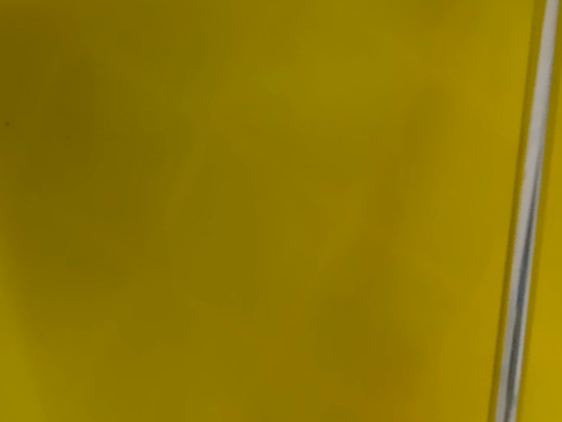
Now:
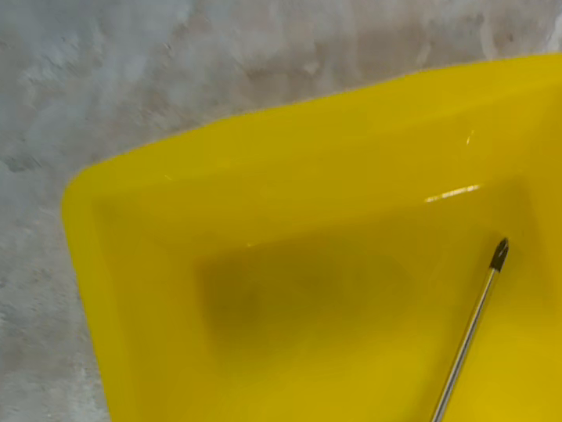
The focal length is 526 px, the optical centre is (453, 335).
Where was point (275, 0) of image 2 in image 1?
out of view
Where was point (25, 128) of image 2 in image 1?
out of view
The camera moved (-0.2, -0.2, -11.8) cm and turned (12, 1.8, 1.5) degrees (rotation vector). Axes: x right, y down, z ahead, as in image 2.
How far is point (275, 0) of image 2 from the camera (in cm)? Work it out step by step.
Match in image 1: out of view, so can't triangulate
Depth by eye ≈ 25.0 cm
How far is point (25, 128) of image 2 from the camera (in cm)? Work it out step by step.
Match in image 1: out of view, so can't triangulate
Depth by eye ≈ 24.1 cm
